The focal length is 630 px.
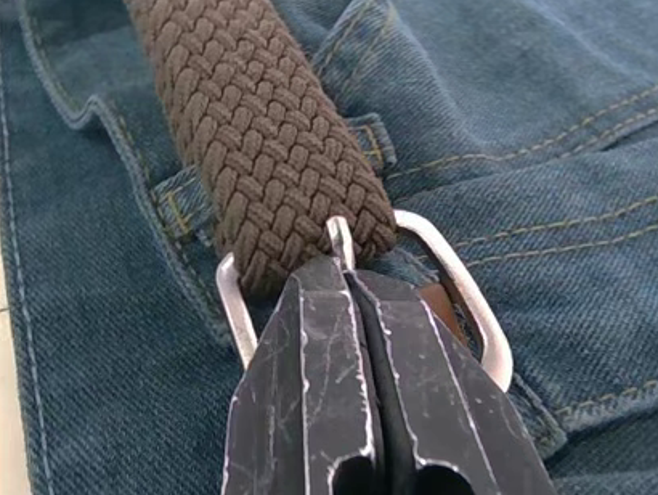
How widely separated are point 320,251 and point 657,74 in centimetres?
12.7

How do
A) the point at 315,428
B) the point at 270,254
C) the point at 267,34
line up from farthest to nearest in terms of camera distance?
the point at 267,34 → the point at 270,254 → the point at 315,428

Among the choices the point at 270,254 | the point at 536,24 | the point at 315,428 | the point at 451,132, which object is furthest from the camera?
the point at 536,24

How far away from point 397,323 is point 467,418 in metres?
0.02

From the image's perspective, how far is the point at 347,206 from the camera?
0.11 meters

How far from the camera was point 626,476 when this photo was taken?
0.10 m

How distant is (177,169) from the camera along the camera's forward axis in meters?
0.14

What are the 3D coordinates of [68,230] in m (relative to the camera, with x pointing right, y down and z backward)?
(-0.056, -0.004, -0.132)

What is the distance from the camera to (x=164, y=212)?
128mm

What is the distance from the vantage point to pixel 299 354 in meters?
0.07

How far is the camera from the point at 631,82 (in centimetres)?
17.3

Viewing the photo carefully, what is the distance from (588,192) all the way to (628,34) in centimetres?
7.6

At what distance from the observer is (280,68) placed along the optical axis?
125 mm

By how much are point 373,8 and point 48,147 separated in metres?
0.10

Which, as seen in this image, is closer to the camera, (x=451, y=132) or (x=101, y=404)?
(x=101, y=404)

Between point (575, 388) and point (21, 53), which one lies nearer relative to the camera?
point (575, 388)

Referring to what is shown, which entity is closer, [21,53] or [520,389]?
[520,389]

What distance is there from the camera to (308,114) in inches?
4.68

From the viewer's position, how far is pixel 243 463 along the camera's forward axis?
61mm

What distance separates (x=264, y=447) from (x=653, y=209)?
0.11 m

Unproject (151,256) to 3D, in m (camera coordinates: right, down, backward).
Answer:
(-0.036, 0.002, -0.126)

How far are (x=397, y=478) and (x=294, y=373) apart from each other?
0.01m

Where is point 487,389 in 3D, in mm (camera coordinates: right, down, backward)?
(17, 15, -69)
